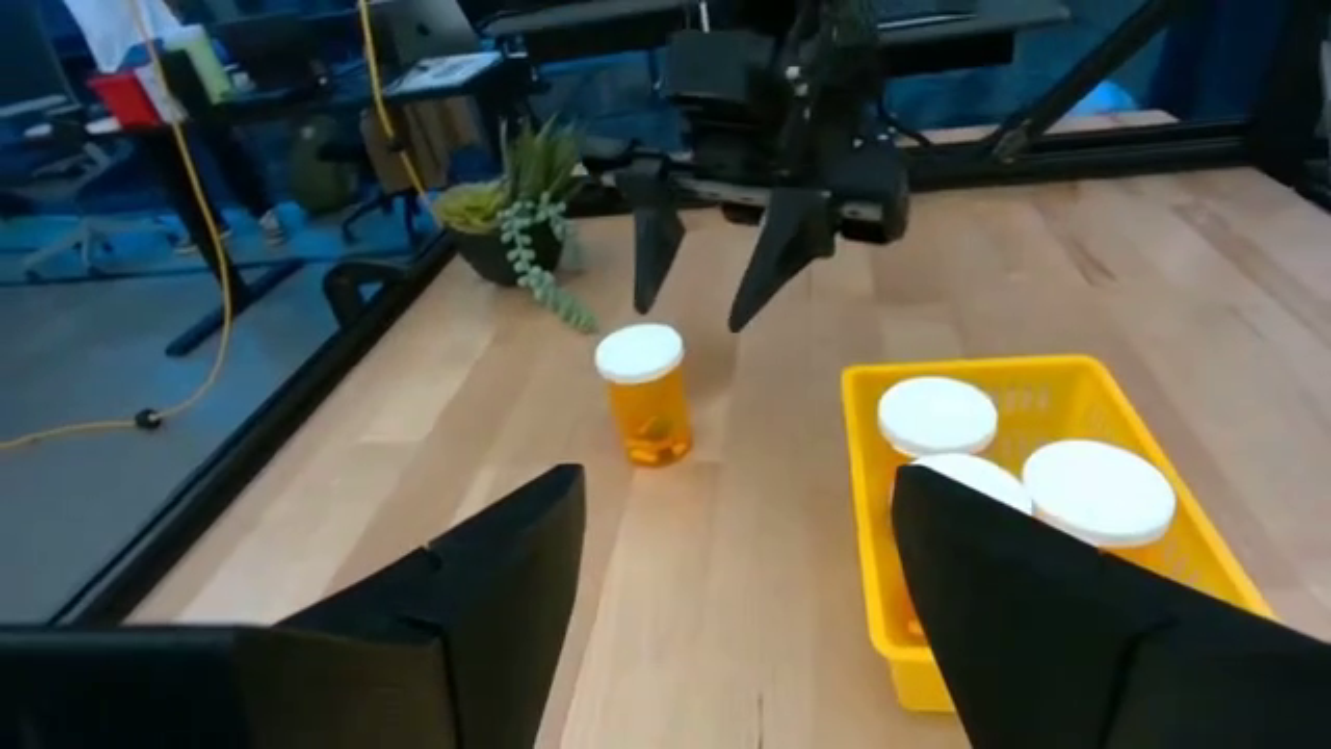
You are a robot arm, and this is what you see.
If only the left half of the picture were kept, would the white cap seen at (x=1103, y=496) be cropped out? yes
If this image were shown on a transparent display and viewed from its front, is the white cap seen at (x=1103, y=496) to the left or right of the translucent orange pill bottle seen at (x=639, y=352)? right
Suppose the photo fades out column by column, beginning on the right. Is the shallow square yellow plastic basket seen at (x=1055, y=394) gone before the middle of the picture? yes
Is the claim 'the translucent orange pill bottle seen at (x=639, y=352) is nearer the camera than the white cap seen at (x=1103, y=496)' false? yes
